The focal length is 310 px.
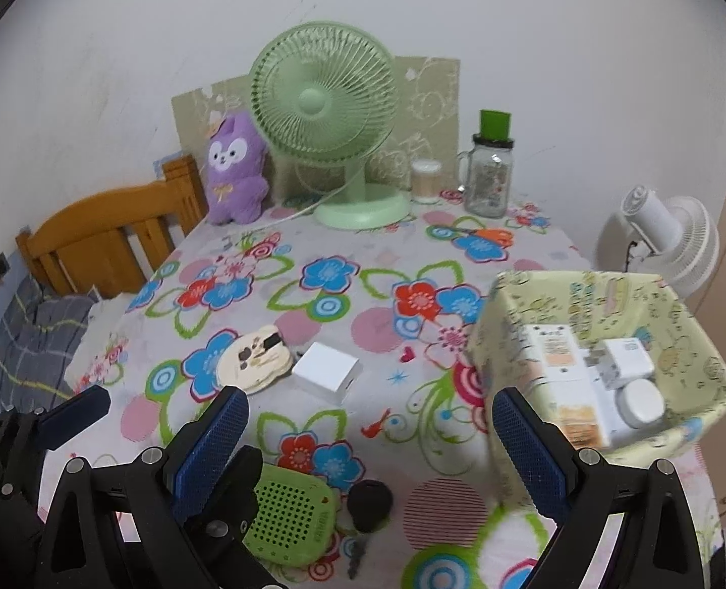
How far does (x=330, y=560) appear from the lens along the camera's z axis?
5.76 inches

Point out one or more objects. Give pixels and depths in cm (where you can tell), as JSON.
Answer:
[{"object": "black key", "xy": [367, 505], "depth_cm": 17.5}, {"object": "yellow fabric basket", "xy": [675, 311]}, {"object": "white floor fan", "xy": [670, 236]}]

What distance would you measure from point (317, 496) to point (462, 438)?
11.7 centimetres

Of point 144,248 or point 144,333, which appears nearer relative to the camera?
point 144,333

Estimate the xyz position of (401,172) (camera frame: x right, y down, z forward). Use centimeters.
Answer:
(7.8, -25.0, 59.6)

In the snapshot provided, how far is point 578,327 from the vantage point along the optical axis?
227 mm

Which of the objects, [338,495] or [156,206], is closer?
[338,495]

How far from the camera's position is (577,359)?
18.6 cm

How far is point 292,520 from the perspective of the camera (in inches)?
6.44

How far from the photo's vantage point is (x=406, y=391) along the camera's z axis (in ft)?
0.824

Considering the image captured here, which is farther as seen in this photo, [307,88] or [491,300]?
[307,88]

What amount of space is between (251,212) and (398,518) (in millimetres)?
533

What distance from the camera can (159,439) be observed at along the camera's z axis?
0.217 meters

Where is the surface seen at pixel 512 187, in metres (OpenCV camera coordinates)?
(0.325, -0.238, 0.597)

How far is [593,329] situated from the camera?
0.228m

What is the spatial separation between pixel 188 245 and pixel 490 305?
515 mm

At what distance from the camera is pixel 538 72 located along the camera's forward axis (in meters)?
0.430

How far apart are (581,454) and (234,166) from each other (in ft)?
1.941
